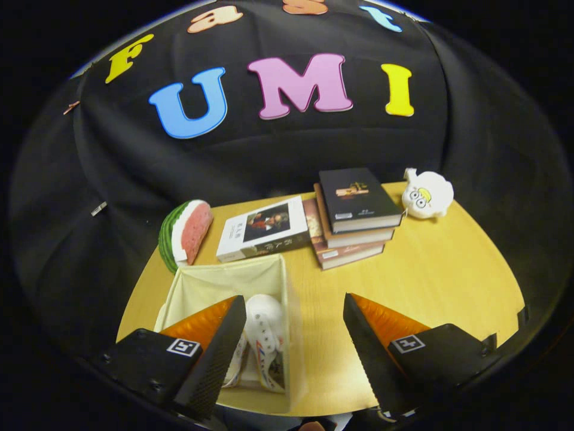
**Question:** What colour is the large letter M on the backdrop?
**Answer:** The letter M is pink-purple.

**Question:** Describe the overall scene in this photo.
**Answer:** A wide-angle view shows a light wooden table in front of a black cloth decorated with colourful letters. On the table are several books, a watermelon-like object, a white plush toy and a cream box with white shoes in it. Two gripper fingers with orange parts reach in from the bottom.

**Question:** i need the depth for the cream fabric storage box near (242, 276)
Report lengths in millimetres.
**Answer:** The depth is 323 millimeters.

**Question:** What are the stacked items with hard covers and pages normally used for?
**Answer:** Reading

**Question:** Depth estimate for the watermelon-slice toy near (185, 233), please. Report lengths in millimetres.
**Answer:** About 535 millimeters from the camera.

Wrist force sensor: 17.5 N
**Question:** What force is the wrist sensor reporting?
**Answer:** 17.5 N

